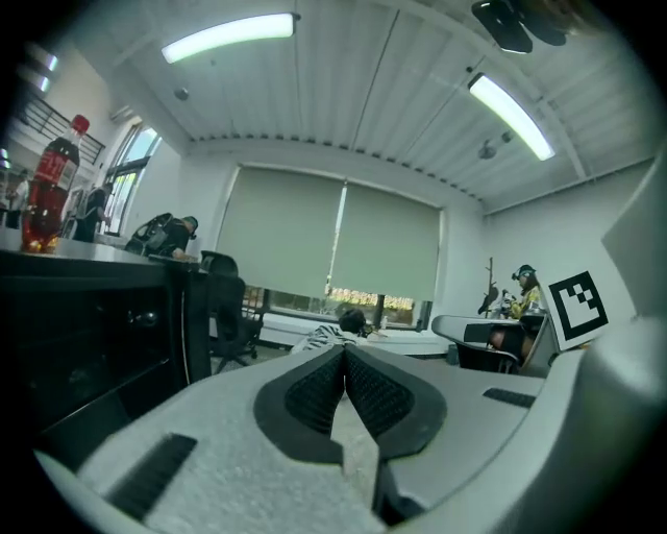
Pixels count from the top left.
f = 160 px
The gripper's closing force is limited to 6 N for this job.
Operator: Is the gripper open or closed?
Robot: Closed, or nearly so.
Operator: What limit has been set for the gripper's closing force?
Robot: The closing force is limited to 6 N.
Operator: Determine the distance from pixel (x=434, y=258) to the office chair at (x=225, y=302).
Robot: approx. 9.1 feet
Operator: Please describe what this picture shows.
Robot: The picture is a wide-angle view past a gripper into a bright indoor room with large windows covered by blinds, several people, a chair, and a bottle of dark liquid on a surface to the left.
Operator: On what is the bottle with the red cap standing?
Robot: The bottle is standing on top of the black piece of furniture on the left.
